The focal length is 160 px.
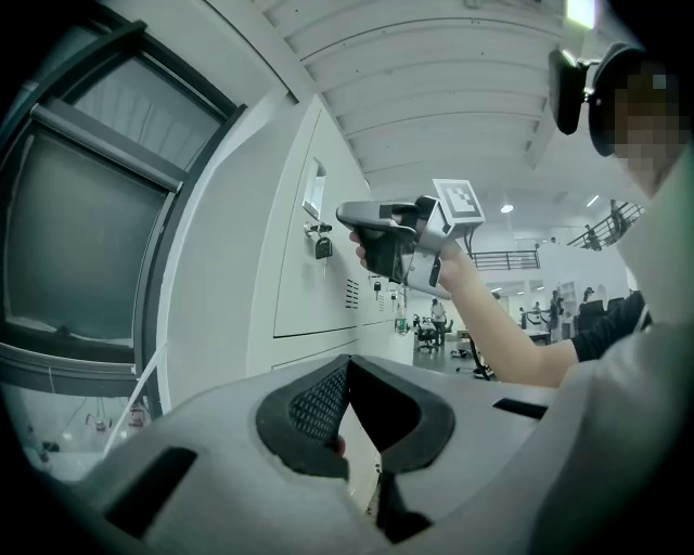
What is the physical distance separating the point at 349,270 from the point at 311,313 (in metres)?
0.15

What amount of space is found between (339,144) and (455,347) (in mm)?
5590

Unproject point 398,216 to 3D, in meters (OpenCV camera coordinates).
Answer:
(0.063, -0.073, 0.190)

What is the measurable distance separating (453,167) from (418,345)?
475.0 cm

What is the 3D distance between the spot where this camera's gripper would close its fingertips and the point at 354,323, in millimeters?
256

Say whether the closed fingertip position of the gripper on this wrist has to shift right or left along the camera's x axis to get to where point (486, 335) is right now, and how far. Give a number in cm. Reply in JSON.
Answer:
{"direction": "right", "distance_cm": 19.4}

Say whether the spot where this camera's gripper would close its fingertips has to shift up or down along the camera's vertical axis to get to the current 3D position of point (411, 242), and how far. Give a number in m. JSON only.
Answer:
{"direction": "up", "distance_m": 0.097}

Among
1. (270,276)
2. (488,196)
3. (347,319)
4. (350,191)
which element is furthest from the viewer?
(488,196)

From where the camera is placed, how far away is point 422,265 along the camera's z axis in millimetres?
183

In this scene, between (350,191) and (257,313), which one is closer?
(257,313)

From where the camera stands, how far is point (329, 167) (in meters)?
0.28

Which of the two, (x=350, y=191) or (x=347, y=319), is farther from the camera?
(x=350, y=191)

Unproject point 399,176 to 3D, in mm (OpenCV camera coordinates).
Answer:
(537, -1019, 1483)

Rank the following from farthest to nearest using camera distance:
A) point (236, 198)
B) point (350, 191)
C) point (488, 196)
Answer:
point (488, 196) > point (350, 191) > point (236, 198)

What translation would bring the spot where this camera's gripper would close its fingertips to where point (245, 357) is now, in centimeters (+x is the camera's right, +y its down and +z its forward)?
(-10.2, 2.3, 1.9)

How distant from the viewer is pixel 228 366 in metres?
0.14

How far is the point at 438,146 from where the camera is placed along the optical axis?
3.831 ft

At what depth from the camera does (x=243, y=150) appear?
28.5 centimetres

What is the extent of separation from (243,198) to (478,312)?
14.64 inches

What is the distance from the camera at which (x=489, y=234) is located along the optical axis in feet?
16.11

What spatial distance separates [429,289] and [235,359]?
0.735 ft

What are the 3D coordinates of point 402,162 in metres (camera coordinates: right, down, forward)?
(0.565, -1.151, 1.416)

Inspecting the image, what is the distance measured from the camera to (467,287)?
0.20 m

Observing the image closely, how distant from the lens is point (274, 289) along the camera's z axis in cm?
16.5

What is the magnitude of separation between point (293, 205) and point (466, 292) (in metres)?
0.26

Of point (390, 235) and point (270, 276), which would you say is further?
point (390, 235)

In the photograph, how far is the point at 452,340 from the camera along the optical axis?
4.42m
